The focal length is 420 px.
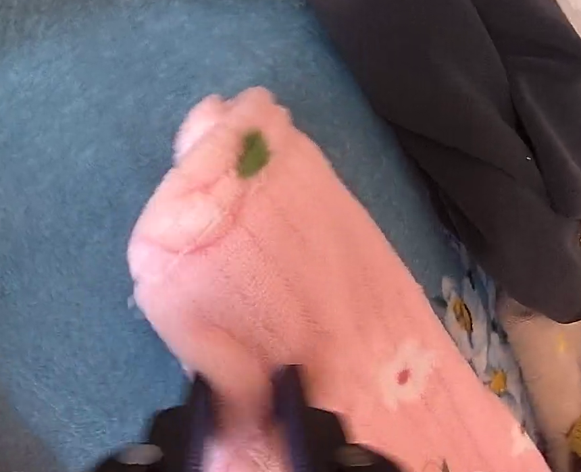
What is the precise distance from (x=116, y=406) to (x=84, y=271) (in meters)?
0.04

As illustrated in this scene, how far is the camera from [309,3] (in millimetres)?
225

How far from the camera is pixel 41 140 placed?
119mm

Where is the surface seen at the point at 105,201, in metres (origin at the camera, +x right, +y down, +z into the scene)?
(-0.061, -0.012, 0.128)

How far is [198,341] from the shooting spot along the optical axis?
11.0 cm

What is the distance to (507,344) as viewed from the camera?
10.39 inches

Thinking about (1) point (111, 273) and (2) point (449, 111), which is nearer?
(1) point (111, 273)

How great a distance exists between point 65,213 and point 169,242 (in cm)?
4.0

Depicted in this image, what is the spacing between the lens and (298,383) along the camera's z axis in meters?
0.10

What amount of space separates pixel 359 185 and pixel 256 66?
3.02 inches

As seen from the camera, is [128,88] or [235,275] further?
[128,88]

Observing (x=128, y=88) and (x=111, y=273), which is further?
(x=128, y=88)

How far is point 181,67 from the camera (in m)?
0.16

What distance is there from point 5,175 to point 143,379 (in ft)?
0.26

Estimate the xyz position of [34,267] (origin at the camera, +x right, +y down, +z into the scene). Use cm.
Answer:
(-7.7, 0.8, 10.8)

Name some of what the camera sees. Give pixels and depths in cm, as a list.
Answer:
- teal floral bedspread [20,115]: 11.6 cm

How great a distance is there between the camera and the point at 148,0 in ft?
0.53

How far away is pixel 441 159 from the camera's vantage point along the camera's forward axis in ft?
0.70
